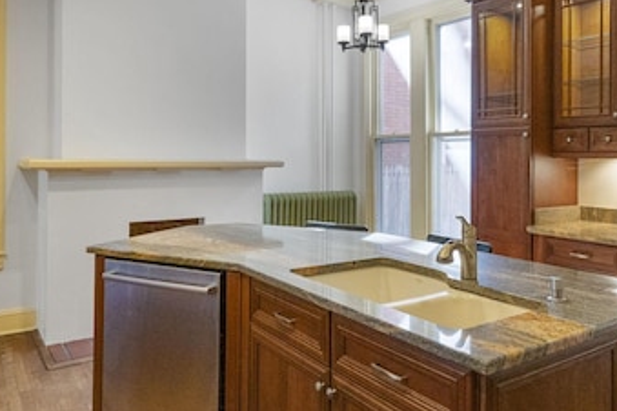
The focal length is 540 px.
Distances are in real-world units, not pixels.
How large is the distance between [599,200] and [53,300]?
12.4 ft

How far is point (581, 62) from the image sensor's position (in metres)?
3.46

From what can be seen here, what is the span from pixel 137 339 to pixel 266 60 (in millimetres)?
3506

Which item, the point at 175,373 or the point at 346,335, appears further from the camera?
the point at 175,373

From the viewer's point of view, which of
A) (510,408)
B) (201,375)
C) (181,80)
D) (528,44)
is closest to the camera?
(510,408)

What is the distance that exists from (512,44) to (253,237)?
88.4 inches

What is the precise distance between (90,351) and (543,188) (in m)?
3.21

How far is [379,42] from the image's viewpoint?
4276 millimetres

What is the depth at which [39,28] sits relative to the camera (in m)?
3.92

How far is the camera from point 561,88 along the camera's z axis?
140 inches

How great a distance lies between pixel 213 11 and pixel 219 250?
8.78ft

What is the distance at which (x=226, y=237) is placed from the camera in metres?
2.73

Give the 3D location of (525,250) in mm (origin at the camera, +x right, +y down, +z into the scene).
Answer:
(1383, 272, 3537)

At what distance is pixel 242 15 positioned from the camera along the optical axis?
4.47 metres

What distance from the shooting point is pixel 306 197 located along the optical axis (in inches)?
213

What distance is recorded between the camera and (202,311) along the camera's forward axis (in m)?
2.22

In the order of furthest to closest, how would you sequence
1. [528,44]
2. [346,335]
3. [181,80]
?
1. [181,80]
2. [528,44]
3. [346,335]

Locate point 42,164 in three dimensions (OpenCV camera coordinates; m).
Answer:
(-1.78, -0.28, 3.53)

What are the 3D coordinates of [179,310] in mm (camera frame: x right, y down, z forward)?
(-537, 424, 2261)

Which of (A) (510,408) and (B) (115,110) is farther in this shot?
(B) (115,110)

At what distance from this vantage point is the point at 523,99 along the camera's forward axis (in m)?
3.54

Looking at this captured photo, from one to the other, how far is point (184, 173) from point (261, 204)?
0.76 m
